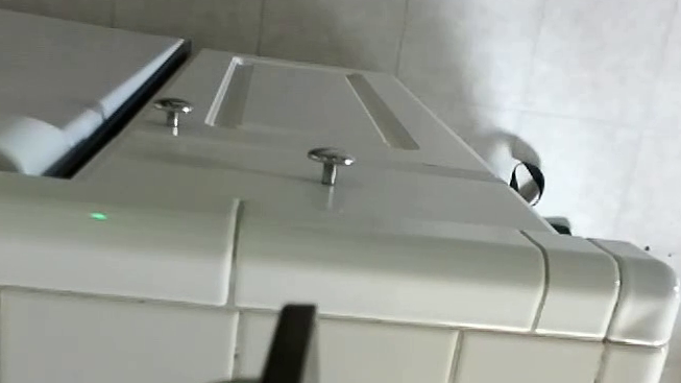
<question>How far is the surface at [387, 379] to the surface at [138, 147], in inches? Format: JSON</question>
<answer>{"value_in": 9.3}</answer>
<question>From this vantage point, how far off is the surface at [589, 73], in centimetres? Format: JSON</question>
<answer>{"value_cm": 134.6}</answer>
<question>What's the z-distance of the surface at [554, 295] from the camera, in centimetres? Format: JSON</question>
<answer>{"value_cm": 38.3}</answer>
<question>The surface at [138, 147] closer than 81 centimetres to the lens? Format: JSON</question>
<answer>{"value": true}</answer>
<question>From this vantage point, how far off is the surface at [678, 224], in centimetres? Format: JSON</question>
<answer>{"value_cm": 144.1}</answer>
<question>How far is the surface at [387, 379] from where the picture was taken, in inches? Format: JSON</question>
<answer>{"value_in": 15.2}</answer>
